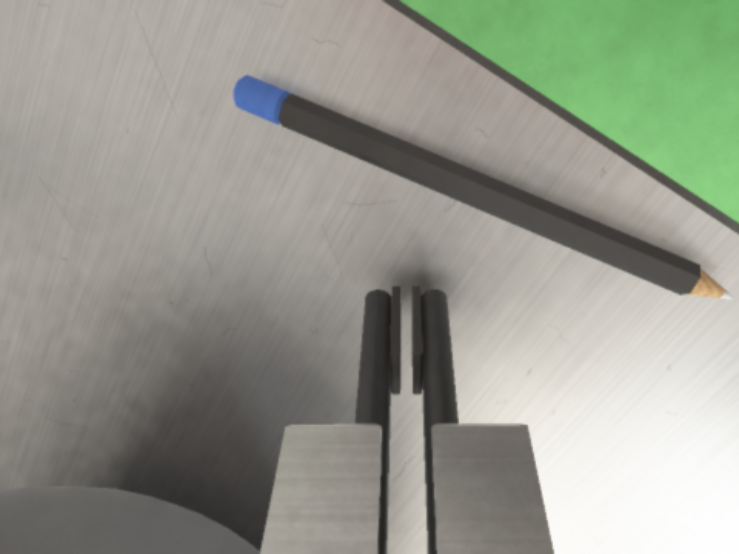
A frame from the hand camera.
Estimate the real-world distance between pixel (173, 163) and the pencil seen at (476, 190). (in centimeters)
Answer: approx. 7.8 cm
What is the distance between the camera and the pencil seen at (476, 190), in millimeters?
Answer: approx. 107 mm
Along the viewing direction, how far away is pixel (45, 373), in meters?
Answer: approx. 0.170 m
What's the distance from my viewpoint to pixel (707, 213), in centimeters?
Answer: approx. 10.2 cm
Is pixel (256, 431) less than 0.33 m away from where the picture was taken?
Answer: yes
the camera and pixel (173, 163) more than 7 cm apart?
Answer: yes
